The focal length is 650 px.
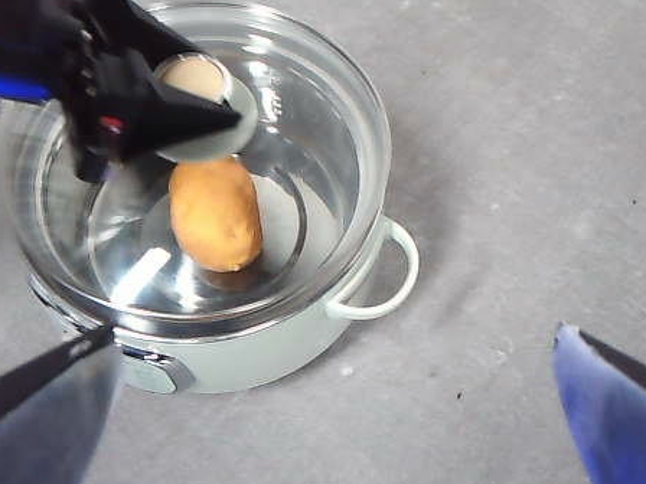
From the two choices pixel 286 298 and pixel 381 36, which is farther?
pixel 381 36

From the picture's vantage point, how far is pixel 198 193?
441mm

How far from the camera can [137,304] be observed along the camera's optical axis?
1.493 feet

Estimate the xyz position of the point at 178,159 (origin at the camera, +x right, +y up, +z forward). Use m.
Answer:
(-0.084, 0.048, 0.377)

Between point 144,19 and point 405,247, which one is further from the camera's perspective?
point 405,247

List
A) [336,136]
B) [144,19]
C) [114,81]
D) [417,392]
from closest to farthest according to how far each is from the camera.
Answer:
[114,81]
[144,19]
[336,136]
[417,392]

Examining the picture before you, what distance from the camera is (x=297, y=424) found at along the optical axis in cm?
48.3

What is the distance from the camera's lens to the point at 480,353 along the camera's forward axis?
50.6 cm

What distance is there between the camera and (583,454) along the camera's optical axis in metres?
0.120

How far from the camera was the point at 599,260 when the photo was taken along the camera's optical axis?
540 mm

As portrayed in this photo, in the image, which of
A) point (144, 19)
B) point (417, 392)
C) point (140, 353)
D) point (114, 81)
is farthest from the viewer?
point (417, 392)

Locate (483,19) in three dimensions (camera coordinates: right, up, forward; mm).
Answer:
(163, 226, 648)

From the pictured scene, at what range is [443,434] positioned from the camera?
1.580ft

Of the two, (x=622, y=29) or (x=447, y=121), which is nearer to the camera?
(x=447, y=121)

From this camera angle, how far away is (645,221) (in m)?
0.555

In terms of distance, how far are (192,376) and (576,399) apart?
1.064 feet

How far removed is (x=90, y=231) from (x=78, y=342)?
14.93 inches

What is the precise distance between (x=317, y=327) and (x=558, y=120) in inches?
13.08

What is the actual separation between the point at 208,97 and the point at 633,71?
45.8 cm

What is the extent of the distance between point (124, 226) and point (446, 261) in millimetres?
257

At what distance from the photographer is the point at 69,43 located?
0.318 meters

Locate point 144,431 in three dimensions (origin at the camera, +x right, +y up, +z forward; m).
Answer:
(-0.128, -0.136, 0.478)

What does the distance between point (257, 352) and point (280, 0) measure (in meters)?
0.404
